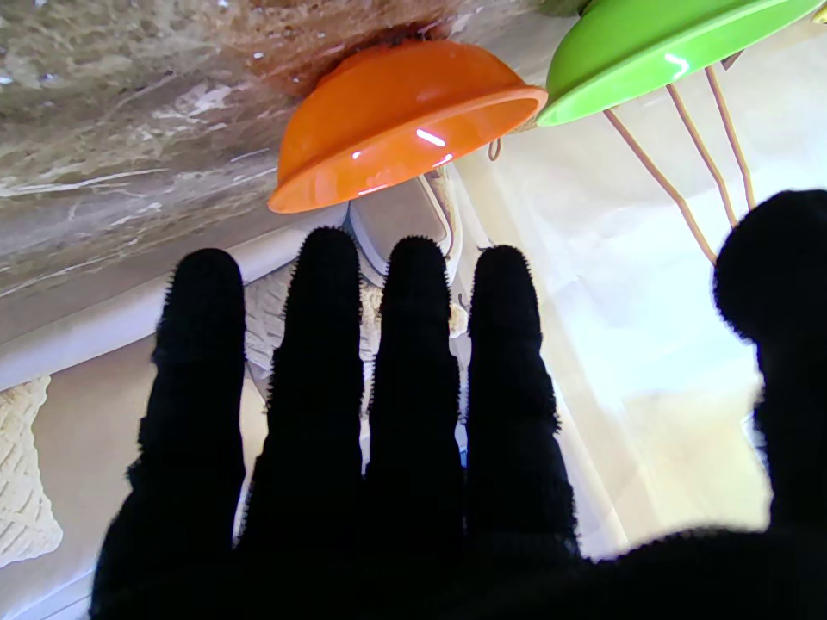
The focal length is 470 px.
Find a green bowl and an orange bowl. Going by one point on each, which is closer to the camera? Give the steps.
Green bowl: at (641, 41), depth ≈ 21.3 cm
Orange bowl: at (419, 100), depth ≈ 18.0 cm
Compare the depths: 18.0 < 21.3
Answer: orange bowl
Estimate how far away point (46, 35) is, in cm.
12.9
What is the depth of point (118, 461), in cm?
48.8
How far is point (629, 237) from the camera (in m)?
0.621
